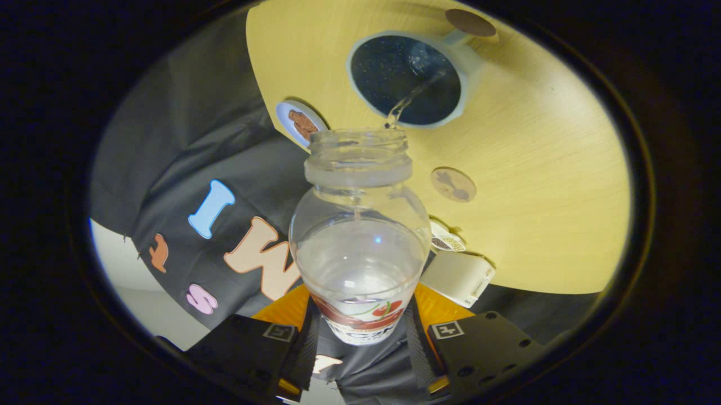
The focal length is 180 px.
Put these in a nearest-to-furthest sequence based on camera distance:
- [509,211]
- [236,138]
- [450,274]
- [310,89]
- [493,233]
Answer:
[509,211] → [310,89] → [493,233] → [450,274] → [236,138]

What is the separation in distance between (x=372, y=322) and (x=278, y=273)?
717 mm

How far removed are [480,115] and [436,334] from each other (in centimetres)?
23.4

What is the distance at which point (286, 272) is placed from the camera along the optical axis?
672mm

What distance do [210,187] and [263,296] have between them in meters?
0.608

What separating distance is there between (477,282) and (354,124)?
0.518 meters

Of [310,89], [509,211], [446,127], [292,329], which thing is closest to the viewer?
[292,329]

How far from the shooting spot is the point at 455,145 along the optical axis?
0.224 meters

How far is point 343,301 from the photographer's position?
0.076m

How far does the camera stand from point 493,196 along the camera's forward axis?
251 millimetres

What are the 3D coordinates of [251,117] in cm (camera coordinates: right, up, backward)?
(-54.6, 51.0, -65.6)

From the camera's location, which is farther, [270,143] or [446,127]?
[270,143]

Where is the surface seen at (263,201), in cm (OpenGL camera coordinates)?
(-41.2, 3.9, -67.5)

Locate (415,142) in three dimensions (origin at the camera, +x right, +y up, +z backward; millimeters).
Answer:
(84, 128, -279)

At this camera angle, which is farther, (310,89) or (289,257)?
(289,257)

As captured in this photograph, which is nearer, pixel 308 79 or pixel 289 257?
pixel 308 79

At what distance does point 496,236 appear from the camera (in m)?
0.339

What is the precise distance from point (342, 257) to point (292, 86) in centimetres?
42.8

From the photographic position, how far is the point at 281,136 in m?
0.694

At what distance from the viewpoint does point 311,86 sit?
27.3 cm

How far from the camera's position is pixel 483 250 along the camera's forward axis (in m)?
0.434

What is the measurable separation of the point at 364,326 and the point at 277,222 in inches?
27.14

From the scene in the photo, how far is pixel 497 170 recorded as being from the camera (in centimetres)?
20.4
